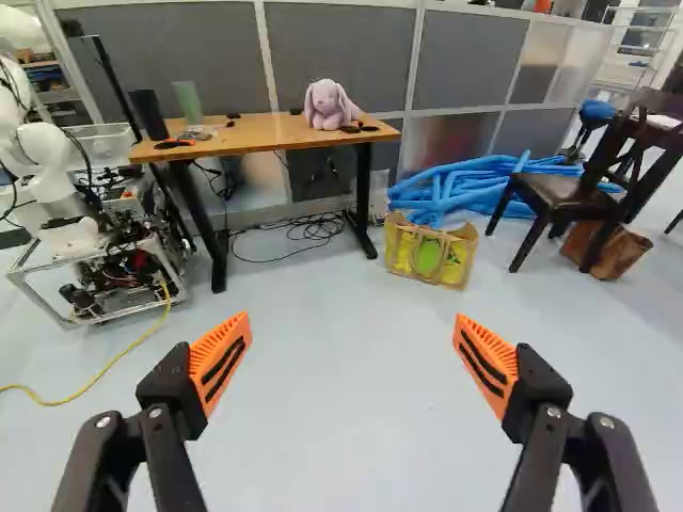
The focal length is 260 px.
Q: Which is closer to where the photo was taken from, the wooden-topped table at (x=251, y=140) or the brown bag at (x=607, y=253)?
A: wooden-topped table
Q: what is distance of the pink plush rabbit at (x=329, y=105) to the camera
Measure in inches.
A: 43.1
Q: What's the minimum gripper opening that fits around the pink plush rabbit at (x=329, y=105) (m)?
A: 0.211
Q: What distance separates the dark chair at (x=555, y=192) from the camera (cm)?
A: 131.4
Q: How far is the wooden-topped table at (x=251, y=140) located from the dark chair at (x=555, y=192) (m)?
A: 1.497
